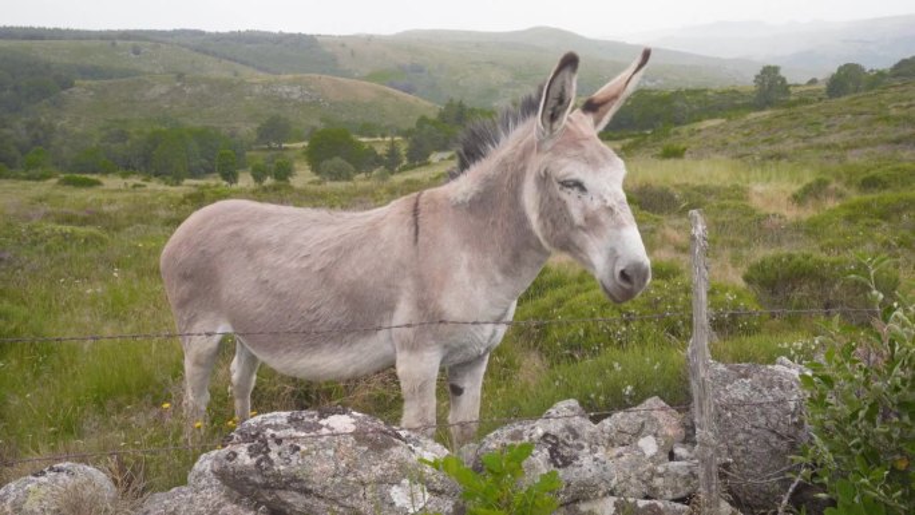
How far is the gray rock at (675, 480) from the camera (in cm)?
306.2
